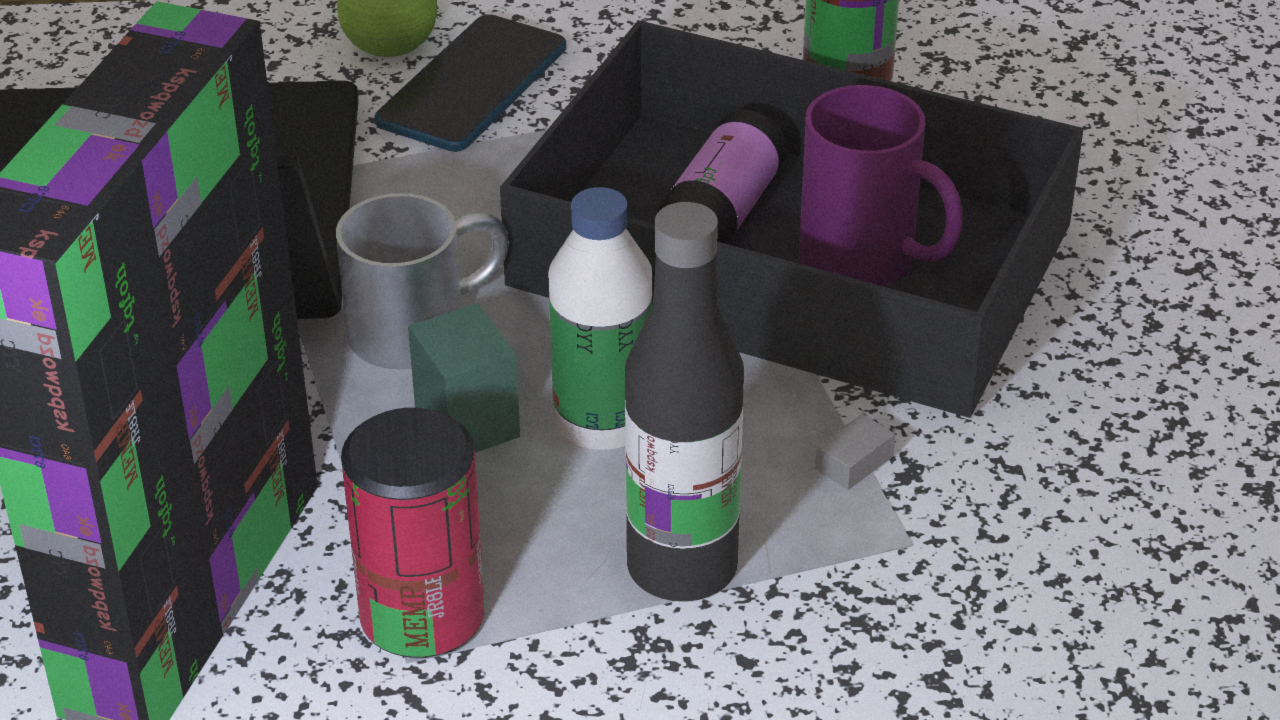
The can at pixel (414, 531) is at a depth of 1.19 m.
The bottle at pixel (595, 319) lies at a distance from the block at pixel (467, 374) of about 0.08 m.
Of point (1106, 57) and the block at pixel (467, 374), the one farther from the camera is point (1106, 57).
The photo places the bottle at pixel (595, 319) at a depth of 1.31 m.
